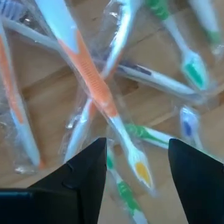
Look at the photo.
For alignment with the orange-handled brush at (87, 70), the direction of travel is left.
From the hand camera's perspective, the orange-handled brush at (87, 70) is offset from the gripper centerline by 4 centimeters up.
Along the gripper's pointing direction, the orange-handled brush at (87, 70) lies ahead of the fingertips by 3 centimeters.
